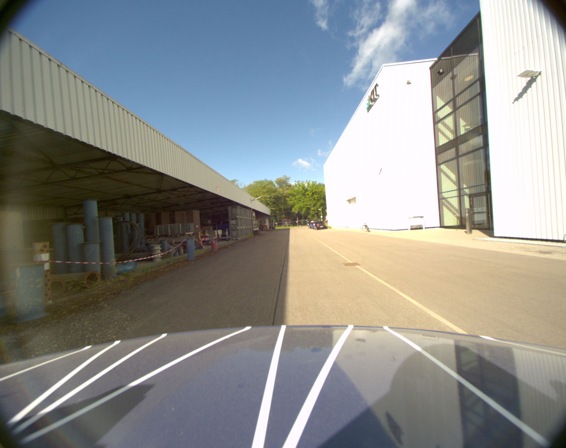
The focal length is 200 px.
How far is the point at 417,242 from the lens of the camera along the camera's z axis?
11107 millimetres

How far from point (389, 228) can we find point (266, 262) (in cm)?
1421

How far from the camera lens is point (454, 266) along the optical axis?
6134 mm

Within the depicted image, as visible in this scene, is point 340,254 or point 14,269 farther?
point 340,254

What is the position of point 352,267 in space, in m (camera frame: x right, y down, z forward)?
(2.52, 1.51, 7.28)

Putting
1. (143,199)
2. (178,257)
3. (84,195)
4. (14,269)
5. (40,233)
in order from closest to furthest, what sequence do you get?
(14,269) → (178,257) → (40,233) → (84,195) → (143,199)

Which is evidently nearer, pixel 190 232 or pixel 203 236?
pixel 190 232

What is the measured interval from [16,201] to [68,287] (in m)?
16.6

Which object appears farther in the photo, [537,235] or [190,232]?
[190,232]

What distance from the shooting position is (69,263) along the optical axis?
5.52m

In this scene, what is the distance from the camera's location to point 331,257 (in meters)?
9.47

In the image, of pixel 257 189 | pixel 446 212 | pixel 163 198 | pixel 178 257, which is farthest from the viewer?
pixel 257 189

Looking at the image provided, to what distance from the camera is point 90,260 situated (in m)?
5.57

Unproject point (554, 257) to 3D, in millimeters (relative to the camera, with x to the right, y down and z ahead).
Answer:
(8088, 930, 5942)

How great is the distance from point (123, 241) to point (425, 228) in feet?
68.8

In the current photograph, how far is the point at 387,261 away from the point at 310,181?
62782 millimetres

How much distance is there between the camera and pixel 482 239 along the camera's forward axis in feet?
33.4

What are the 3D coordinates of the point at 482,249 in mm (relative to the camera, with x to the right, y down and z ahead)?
(7763, 927, 7787)

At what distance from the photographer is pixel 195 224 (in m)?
13.6

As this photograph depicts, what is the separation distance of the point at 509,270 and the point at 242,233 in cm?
2048

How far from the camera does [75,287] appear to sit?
16.6ft

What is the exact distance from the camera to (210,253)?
40.1 feet

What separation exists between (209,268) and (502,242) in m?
12.2
